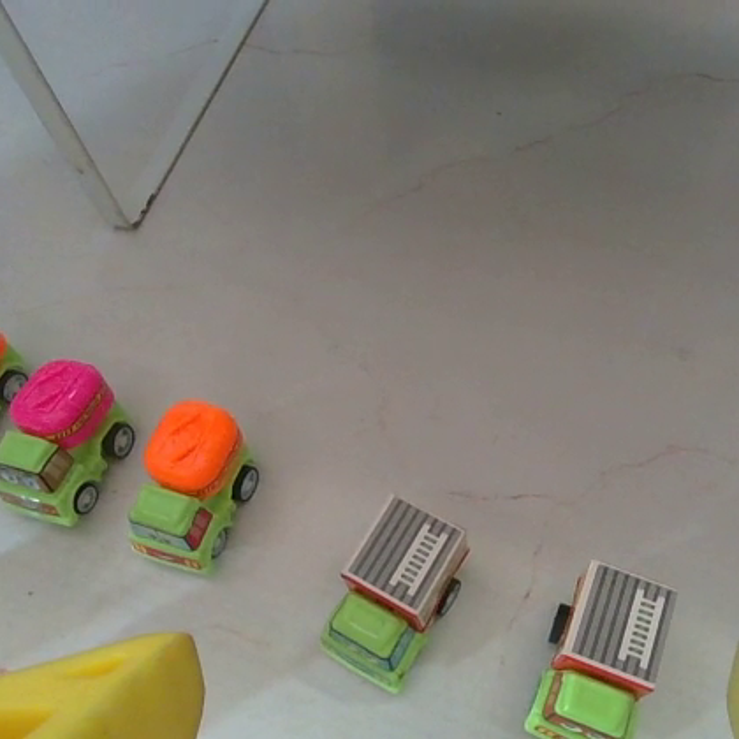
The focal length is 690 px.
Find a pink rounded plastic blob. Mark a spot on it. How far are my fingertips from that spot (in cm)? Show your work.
Where the fingertips would meet: pixel (467, 669), depth: about 9.4 cm
Pink rounded plastic blob: pixel (64, 400), depth: about 22.9 cm
Ahead = object depth - fingertip depth = 22.9 - 9.4 = 13.5 cm
Right of the fingertips: about -13.3 cm
Down from the fingertips: about -4.1 cm
Straight-line distance = sqrt(ahead^2 + right^2 + down^2) = sqrt(13.5^2 + (-13.3)^2 + (-4.1)^2) = 19.4 cm
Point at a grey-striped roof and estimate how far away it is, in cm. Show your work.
Position in the image: (623, 611)
Edge pixels: (606, 668), (638, 575)
Apparent size = sqrt((638 - 606)^2 + (668 - 575)^2) = 98 px
Actual size: about 2.7 cm
Distance from the camera = focal length * actual size / apparent size = 690 * 2.7 / 98 = 19.0 cm
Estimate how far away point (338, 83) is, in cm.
34.9
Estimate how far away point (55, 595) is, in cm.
23.3
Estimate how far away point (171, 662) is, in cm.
8.5
